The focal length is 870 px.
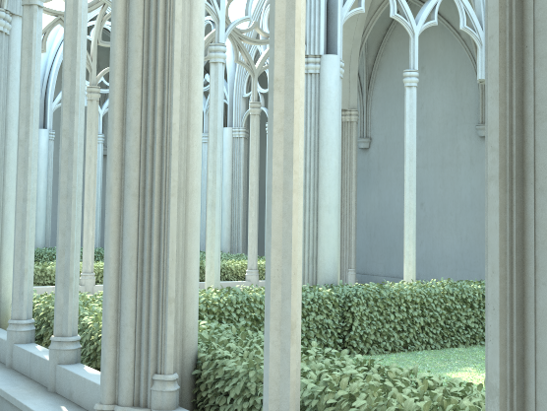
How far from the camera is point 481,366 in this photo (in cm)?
1061

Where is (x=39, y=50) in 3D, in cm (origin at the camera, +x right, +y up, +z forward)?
(-228, 151, 843)

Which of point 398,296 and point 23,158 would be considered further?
point 398,296

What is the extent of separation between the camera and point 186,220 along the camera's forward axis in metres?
5.88

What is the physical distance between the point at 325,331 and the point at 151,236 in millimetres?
6331

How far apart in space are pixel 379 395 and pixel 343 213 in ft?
44.2

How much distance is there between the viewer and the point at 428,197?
22108mm

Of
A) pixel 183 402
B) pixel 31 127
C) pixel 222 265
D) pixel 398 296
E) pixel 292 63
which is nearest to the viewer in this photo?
pixel 292 63

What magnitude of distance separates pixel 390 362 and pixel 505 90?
821cm

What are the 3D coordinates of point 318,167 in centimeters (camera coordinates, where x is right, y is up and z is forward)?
(62, 53, 1203)

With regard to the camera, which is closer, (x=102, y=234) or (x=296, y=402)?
(x=296, y=402)

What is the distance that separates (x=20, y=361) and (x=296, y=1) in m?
5.02

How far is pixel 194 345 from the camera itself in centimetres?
593

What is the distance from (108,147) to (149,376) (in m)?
1.50

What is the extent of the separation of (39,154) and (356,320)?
14.2 metres

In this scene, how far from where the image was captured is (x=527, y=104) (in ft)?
9.10

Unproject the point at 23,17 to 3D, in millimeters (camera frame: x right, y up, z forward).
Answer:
(-2429, 1822, 8364)

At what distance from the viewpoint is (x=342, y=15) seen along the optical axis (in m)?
12.3

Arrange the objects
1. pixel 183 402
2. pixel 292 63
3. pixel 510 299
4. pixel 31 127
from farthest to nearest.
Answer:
pixel 31 127
pixel 183 402
pixel 292 63
pixel 510 299

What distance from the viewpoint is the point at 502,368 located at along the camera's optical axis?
2768 mm

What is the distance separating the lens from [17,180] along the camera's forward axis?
27.4 ft

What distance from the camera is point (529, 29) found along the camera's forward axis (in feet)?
9.09

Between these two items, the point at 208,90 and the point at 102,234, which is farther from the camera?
the point at 102,234
